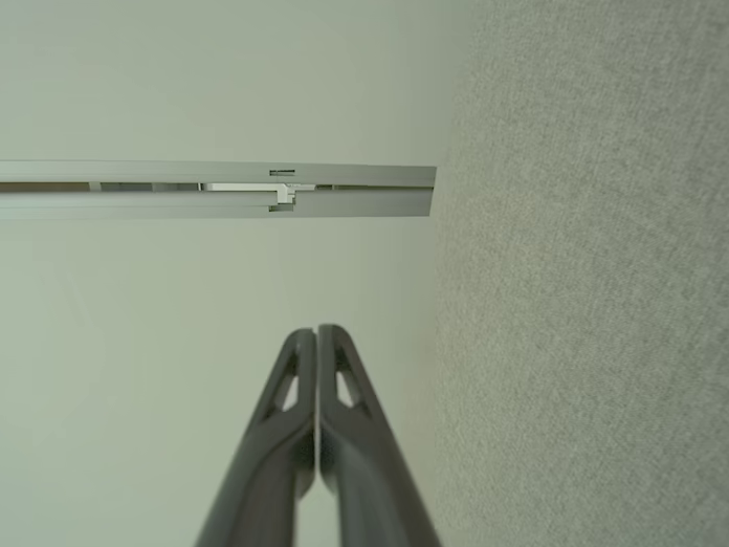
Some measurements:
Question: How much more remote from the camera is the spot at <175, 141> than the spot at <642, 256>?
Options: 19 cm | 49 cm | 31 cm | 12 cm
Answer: 49 cm

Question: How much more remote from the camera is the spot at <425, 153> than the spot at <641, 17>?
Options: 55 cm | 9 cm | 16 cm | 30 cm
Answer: 55 cm

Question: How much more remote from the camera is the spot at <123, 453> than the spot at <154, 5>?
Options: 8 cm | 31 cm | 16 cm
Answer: 31 cm

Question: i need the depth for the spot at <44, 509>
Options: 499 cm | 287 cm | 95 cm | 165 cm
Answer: 95 cm

